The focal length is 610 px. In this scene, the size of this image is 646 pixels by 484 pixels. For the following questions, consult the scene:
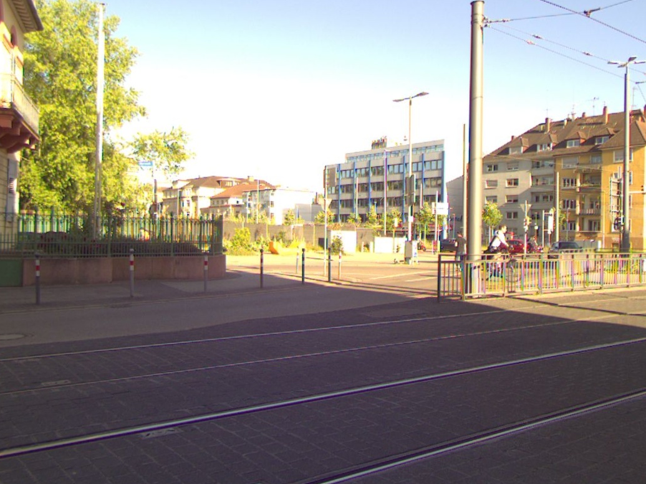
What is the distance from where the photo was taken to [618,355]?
7251 millimetres

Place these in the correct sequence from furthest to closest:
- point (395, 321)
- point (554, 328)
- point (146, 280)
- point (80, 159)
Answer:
point (80, 159) > point (146, 280) > point (395, 321) > point (554, 328)

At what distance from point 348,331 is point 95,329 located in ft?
11.7

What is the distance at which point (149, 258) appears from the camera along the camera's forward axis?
16918 mm

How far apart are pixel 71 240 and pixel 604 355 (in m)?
13.0

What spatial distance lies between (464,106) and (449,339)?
7429 mm

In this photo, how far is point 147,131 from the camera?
58.1 metres

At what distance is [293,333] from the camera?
8.21 metres

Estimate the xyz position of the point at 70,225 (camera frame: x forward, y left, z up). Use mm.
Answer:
(18013, 7575, 478)

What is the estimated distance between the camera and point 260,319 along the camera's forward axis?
30.2ft

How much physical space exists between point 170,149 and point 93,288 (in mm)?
48483

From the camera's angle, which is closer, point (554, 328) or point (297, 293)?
point (554, 328)

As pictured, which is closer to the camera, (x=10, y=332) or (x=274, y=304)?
(x=10, y=332)

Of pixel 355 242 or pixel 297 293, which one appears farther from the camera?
pixel 355 242

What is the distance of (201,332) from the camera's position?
8.22m

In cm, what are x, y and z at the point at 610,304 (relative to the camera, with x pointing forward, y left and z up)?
(1228, -561, -118)

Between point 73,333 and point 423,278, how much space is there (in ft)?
40.0

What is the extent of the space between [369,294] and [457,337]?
589 cm

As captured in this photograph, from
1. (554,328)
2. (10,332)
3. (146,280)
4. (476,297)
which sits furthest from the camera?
(146,280)

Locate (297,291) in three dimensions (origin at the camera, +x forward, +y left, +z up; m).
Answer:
(14.29, 0.61, -1.12)

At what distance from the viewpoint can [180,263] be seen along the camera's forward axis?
17.5 metres

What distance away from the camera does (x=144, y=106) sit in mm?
60698

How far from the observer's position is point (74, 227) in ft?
59.5
